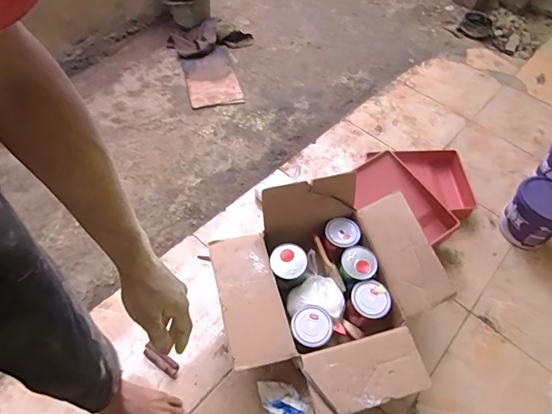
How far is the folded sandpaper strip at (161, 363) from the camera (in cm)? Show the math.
Endpoints: (145, 348), (177, 373)
Real span ≈ 10.7 cm
Apparent span = √((177 − 145)² + (373 − 348)²) = 41 px
Focal length ≈ 410 px
Distance from the camera = focal length × real span / apparent span = 410 × 10.7 / 41 = 107.0 cm
